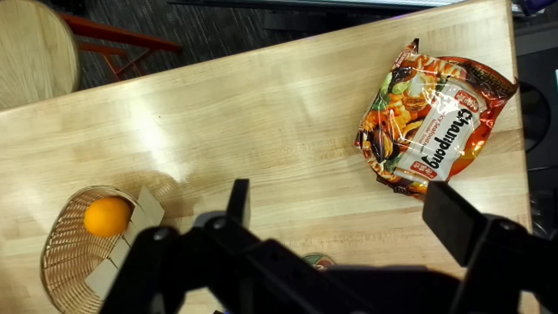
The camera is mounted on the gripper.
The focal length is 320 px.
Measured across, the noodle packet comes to 0.128 m.
